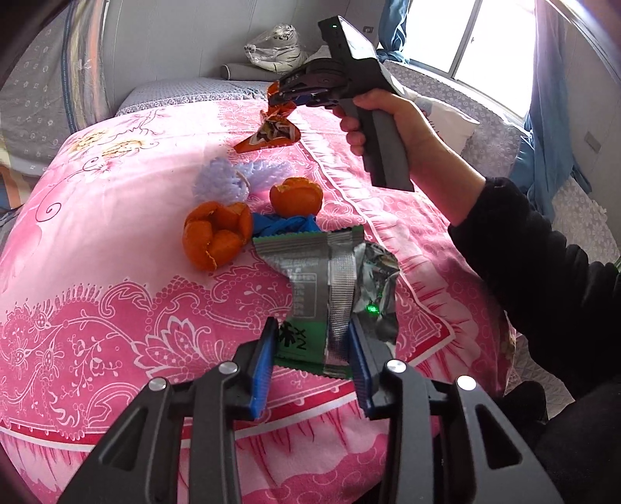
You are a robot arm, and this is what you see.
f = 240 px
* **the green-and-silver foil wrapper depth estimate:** 11.0cm
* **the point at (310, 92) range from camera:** 22.6cm
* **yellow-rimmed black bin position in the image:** Not visible
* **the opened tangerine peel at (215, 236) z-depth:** 17.1cm
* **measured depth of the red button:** Not in view
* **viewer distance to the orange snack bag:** 28.1cm
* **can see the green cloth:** No
